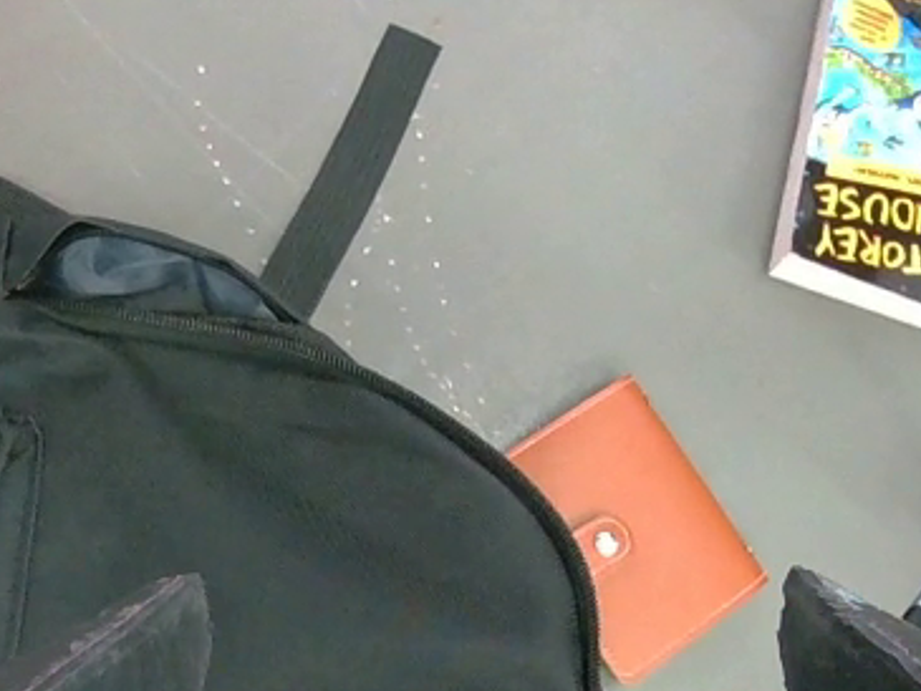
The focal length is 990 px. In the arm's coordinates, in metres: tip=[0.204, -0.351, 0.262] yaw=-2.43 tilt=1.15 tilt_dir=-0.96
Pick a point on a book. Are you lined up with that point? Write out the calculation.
Book: pixel (914, 218)
Going straight down, the gripper lands at: (389, 669)
Error right in the image ≈ 0.243 m
Error up in the image ≈ 0.211 m
Image right, in the arm's axes = (cos(yaw), sin(yaw)) = (cos(-2.43), sin(-2.43)) = (-0.757, -0.653)
Image up, in the arm's axes = (-sin(yaw), cos(yaw)) = (0.653, -0.757)
Move = error right * image right + error up * image up = 0.243 * (-0.757, -0.653) + 0.211 * (0.653, -0.757) = (-0.046, -0.318) m
Target = tip + move = (0.204, -0.351) + (-0.046, -0.318) = (0.158, -0.669) m
Length of the move = sqrt((-0.046)^2 + (-0.318)^2) = 0.321 m
Lined up (within 0.02 m)? 0.321 >= 0.02, so no
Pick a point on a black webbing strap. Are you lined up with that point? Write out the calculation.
Black webbing strap: pixel (326, 220)
Going straight down, the gripper lands at: (389, 669)
Error right in the image ≈ -0.023 m
Error up in the image ≈ 0.192 m
Image right, in the arm's axes = (cos(yaw), sin(yaw)) = (cos(-2.43), sin(-2.43)) = (-0.757, -0.653)
Image up, in the arm's axes = (-sin(yaw), cos(yaw)) = (0.653, -0.757)
Move = error right * image right + error up * image up = -0.023 * (-0.757, -0.653) + 0.192 * (0.653, -0.757) = (0.143, -0.130) m
Target = tip + move = (0.204, -0.351) + (0.143, -0.130) = (0.347, -0.481) m
Length of the move = sqrt(0.143^2 + (-0.130)^2) = 0.193 m
Lined up (within 0.02 m)? 0.193 >= 0.02, so no
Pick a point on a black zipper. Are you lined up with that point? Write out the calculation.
Black zipper: pixel (84, 313)
Going straight down, the gripper lands at: (389, 669)
Error right in the image ≈ -0.100 m
Error up in the image ≈ 0.111 m
Image right, in the arm's axes = (cos(yaw), sin(yaw)) = (cos(-2.43), sin(-2.43)) = (-0.757, -0.653)
Image up, in the arm's axes = (-sin(yaw), cos(yaw)) = (0.653, -0.757)
Move = error right * image right + error up * image up = -0.100 * (-0.757, -0.653) + 0.111 * (0.653, -0.757) = (0.148, -0.019) m
Target = tip + move = (0.204, -0.351) + (0.148, -0.019) = (0.352, -0.370) m
Length of the move = sqrt(0.148^2 + (-0.019)^2) = 0.149 m
Lined up (within 0.02 m)? 0.149 >= 0.02, so no
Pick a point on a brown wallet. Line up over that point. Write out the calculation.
Brown wallet: pixel (667, 561)
Going straight down, the gripper lands at: (389, 669)
Error right in the image ≈ 0.119 m
Error up in the image ≈ 0.049 m
Image right, in the arm's axes = (cos(yaw), sin(yaw)) = (cos(-2.43), sin(-2.43)) = (-0.757, -0.653)
Image up, in the arm's axes = (-sin(yaw), cos(yaw)) = (0.653, -0.757)
Move = error right * image right + error up * image up = 0.119 * (-0.757, -0.653) + 0.049 * (0.653, -0.757) = (-0.058, -0.115) m
Target = tip + move = (0.204, -0.351) + (-0.058, -0.115) = (0.146, -0.466) m
Length of the move = sqrt((-0.058)^2 + (-0.115)^2) = 0.129 m
Already lined up (within 0.02 m)? 0.129 >= 0.02, so no
